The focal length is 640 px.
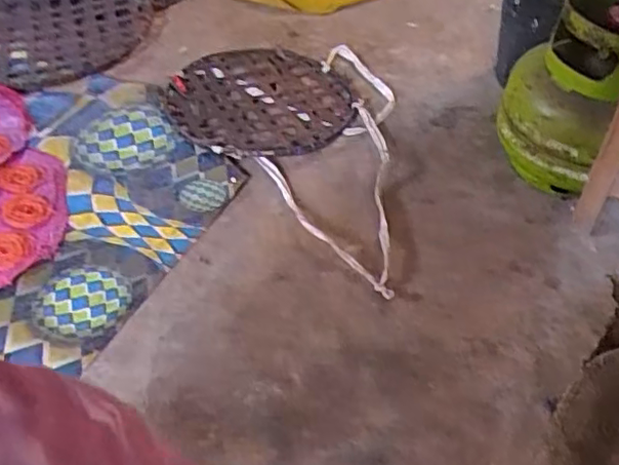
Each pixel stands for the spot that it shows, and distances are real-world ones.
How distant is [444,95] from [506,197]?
40.3cm

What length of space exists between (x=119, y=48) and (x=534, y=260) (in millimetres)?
1016

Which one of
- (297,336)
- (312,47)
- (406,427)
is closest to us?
(406,427)

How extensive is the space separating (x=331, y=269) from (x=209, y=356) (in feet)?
0.728

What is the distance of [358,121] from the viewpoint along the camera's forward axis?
121.5cm

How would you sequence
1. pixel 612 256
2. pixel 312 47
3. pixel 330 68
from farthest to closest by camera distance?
pixel 312 47 → pixel 330 68 → pixel 612 256

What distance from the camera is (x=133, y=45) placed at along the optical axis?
144.2cm

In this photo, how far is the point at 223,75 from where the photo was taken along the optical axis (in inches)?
54.55

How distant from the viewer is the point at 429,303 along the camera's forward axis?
922 millimetres

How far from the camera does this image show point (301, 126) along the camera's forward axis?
3.995ft

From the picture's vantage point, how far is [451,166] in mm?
1166

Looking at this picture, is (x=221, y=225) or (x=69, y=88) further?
(x=69, y=88)

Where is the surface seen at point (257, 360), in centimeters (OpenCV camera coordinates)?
(-6.7, 16.8, 84.4)

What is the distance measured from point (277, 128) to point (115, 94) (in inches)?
13.53

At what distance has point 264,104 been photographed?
1.301 m

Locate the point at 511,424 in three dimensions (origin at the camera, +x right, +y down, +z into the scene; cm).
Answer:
(25.0, 23.7, 78.1)

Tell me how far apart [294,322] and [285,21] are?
0.966 metres

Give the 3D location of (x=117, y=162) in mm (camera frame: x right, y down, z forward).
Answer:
(-339, -123, 1152)

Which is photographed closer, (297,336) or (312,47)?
(297,336)

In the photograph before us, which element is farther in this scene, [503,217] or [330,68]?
[330,68]

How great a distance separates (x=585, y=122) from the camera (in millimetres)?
955

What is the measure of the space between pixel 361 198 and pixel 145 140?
0.420 metres

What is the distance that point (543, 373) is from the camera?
841 millimetres
